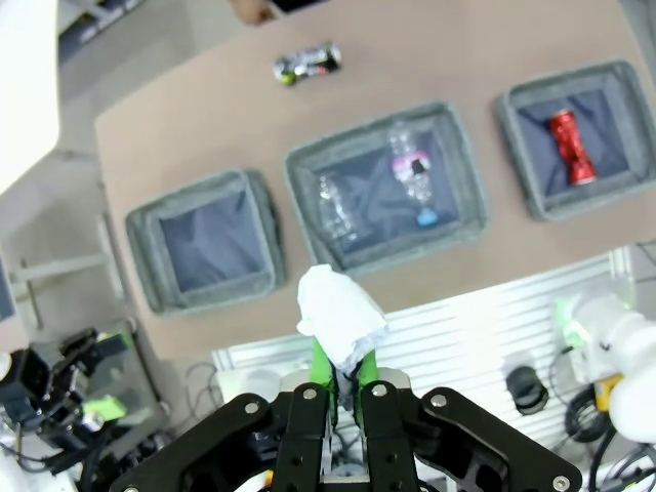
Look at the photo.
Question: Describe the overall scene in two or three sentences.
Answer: A robot gripper with green fingertips is holding something white and crumpled at the edge of a tan table. Three gray fabric-lined bins sit on the table: one is empty, one has clear plastic bottles, and one has a red can. Another can lies on the table outside the bins, and other equipment and cables are visible around the table.

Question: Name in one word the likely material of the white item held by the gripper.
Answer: Paper

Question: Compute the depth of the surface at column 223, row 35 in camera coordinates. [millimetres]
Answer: 1552 millimeters

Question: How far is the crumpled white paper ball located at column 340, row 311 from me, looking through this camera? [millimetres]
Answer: 125 millimeters

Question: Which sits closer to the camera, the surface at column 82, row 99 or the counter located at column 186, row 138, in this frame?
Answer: the counter located at column 186, row 138

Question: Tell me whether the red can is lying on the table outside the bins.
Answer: No, it's in a bin.

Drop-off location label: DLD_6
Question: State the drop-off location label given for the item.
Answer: The drop-off location label is DLD_6.

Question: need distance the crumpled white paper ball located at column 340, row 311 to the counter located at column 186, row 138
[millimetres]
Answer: 693 millimeters

